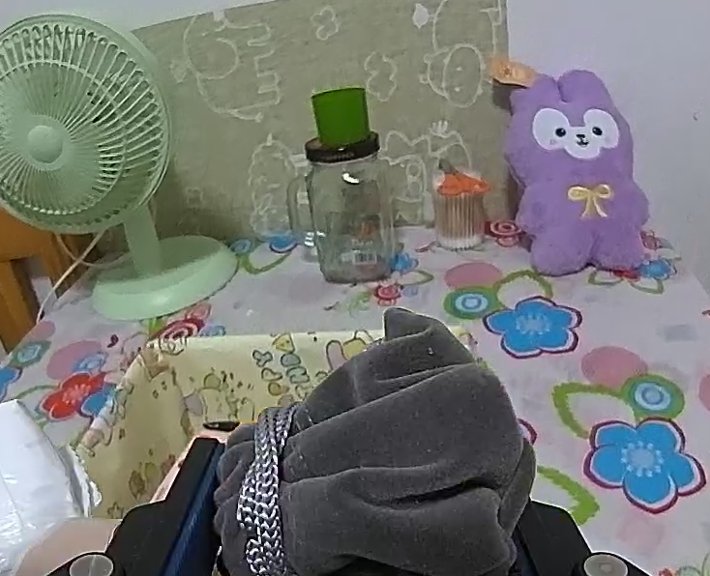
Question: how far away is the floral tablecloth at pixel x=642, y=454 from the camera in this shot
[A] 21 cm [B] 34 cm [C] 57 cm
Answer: B

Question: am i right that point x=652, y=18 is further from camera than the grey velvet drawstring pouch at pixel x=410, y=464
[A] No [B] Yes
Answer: B

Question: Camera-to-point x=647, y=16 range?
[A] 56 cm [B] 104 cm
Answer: A

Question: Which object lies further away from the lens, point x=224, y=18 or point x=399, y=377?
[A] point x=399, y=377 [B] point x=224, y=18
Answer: B

